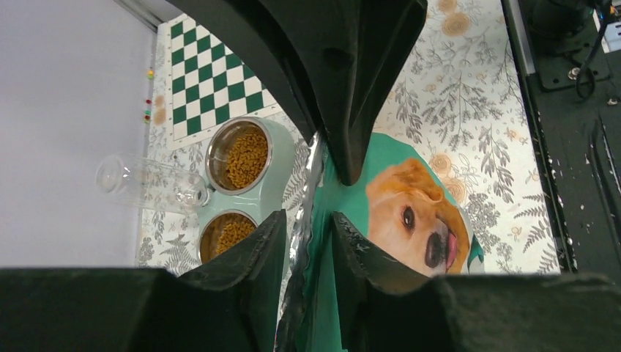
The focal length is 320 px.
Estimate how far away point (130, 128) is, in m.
0.696
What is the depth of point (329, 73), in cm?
8.8
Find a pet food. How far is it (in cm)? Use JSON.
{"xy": [247, 160], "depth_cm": 54.2}
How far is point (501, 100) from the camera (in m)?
0.434
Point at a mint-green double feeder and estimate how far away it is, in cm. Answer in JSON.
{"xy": [251, 202], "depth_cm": 49.5}
